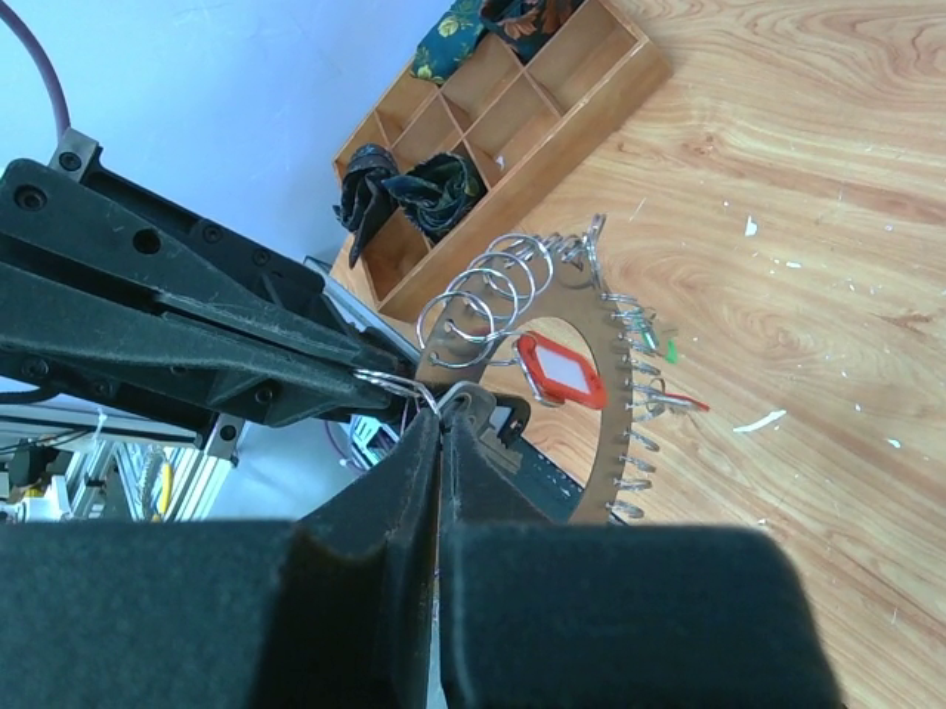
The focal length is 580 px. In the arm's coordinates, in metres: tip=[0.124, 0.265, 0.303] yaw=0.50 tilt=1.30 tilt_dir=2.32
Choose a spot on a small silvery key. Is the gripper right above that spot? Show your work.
Small silvery key: at (470, 396)
Spot straight below the gripper: (770, 500)
Offset right in the image ~ -0.003 m
Offset up in the image ~ 0.011 m
Image right, in the arm's axes = (cos(yaw), sin(yaw)) = (cos(0.50), sin(0.50)) = (0.878, 0.479)
Image up, in the arm's axes = (-sin(yaw), cos(yaw)) = (-0.479, 0.878)
Move = offset right * image right + offset up * image up = -0.003 * (0.878, 0.479) + 0.011 * (-0.479, 0.878) = (-0.008, 0.008) m
New position = tip + move = (0.124, 0.265) + (-0.008, 0.008) = (0.116, 0.273) m
Length of the move = sqrt((-0.008)**2 + 0.008**2) = 0.011 m
Lined up (within 0.02 m)? 0.011 < 0.02, so yes
